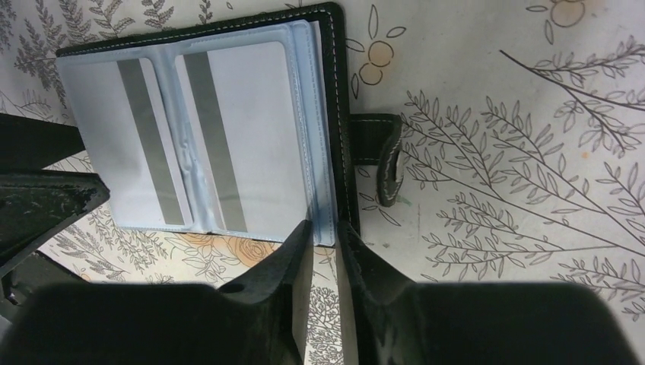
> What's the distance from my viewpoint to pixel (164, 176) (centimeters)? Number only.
16.9
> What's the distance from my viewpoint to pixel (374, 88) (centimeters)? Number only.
12.7
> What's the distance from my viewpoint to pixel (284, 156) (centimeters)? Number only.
14.0
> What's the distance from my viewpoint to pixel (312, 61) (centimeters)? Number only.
12.3
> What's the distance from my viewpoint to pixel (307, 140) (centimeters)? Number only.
13.4
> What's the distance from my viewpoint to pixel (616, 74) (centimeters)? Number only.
10.1
